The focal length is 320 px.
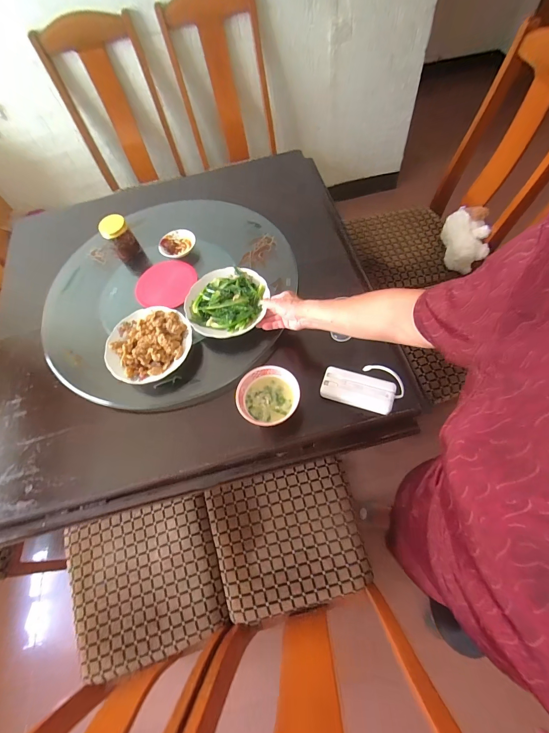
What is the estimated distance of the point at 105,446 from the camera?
80.3 cm

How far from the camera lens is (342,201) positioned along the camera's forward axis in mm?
2561

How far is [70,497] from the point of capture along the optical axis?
68.8 cm

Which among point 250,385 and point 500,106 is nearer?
point 250,385

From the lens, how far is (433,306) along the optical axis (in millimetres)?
345

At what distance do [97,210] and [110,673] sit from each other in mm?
1423

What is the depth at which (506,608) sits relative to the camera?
0.216 meters

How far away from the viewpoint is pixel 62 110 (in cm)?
191.2

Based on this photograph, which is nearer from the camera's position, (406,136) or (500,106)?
(500,106)

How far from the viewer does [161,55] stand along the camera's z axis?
6.374ft

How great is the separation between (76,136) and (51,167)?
0.280m

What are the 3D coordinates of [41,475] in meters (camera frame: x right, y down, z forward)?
(-0.508, 0.243, 0.720)

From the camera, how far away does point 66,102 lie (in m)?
1.882

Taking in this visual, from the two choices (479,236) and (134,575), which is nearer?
(134,575)

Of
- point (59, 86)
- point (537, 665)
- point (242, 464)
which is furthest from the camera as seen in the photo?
point (59, 86)

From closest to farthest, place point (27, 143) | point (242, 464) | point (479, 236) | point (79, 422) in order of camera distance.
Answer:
point (242, 464), point (79, 422), point (479, 236), point (27, 143)

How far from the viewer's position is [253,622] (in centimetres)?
80.1

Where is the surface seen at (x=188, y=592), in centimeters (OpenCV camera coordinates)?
(-22.6, 60.4, 84.0)

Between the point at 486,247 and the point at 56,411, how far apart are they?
1.450 metres

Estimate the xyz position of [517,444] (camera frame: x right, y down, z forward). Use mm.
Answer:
(160, 52, 201)

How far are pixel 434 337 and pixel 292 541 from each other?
73.4cm

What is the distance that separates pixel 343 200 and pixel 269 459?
243.0 cm

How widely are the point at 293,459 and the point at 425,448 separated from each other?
2.969 feet
